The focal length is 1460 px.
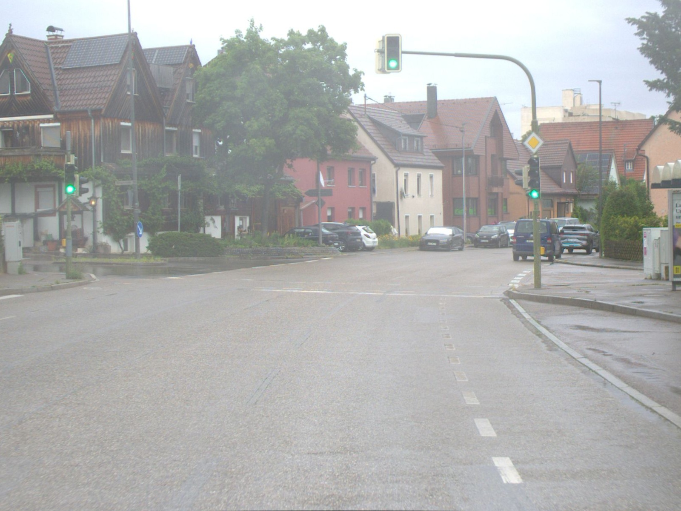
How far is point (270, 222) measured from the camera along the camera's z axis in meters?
77.2

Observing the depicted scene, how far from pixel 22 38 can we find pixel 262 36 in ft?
35.0

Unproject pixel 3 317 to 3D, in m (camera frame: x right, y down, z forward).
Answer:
(-5.40, 0.99, 23.33)

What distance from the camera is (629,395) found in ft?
46.2

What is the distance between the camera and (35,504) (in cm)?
831

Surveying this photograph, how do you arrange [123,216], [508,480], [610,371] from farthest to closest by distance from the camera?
[123,216], [610,371], [508,480]

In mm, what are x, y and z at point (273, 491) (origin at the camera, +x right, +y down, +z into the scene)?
(-400, 1396, 8700)

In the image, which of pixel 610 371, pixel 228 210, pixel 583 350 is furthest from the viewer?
pixel 228 210

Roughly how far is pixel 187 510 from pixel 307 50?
5915 centimetres

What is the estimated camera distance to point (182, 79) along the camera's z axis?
2702 inches

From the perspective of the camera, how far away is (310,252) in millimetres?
66213

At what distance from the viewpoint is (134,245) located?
6480 centimetres

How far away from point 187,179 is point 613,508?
201ft

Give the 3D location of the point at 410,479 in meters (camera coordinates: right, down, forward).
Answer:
(0.45, 1.41, 9.26)

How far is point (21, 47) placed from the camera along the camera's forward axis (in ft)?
214

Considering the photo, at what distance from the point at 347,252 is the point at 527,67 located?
32510mm

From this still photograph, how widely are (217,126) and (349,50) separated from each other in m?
7.24

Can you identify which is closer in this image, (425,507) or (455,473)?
(425,507)

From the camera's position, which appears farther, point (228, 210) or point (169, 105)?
point (228, 210)

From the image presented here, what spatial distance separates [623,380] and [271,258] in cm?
4857

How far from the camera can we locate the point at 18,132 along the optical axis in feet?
217

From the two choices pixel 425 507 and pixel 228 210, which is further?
pixel 228 210

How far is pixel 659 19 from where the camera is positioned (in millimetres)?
24872
